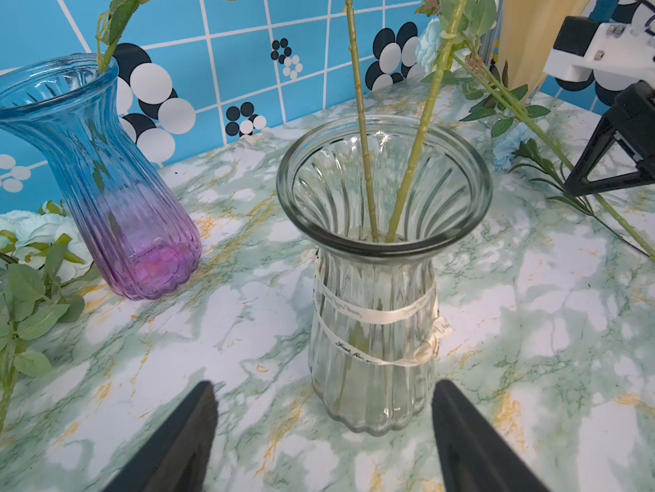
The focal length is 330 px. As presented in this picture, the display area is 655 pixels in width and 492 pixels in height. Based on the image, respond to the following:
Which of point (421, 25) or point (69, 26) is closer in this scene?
point (69, 26)

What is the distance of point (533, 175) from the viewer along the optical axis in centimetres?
47.6

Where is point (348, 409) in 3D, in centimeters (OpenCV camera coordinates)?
(1.6, 11.3, 26.1)

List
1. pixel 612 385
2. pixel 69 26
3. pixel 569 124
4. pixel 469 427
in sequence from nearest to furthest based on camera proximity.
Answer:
pixel 469 427 → pixel 612 385 → pixel 69 26 → pixel 569 124

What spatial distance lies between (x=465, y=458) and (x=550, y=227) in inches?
16.22

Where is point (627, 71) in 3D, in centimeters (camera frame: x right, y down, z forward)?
(23.8, -13.0, 25.8)

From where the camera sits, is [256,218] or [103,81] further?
[256,218]

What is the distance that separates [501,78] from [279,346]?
50.7 cm

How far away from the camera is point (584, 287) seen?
361 mm

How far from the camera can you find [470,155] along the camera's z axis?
0.534 feet

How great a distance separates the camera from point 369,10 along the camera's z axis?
570 millimetres

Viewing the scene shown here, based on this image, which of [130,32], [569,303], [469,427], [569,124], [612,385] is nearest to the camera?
[469,427]

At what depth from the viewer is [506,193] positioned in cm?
45.8

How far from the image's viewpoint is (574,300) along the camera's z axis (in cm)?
35.3

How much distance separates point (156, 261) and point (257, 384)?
159 mm

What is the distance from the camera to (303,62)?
566 mm

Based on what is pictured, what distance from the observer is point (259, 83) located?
548 millimetres

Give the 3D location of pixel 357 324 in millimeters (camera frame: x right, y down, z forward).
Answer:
(17, 42, 200)

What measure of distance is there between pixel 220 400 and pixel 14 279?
0.230 m

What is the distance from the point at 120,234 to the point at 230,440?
203 millimetres

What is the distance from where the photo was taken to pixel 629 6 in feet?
1.708

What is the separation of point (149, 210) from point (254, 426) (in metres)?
0.214

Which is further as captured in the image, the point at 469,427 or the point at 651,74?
the point at 651,74
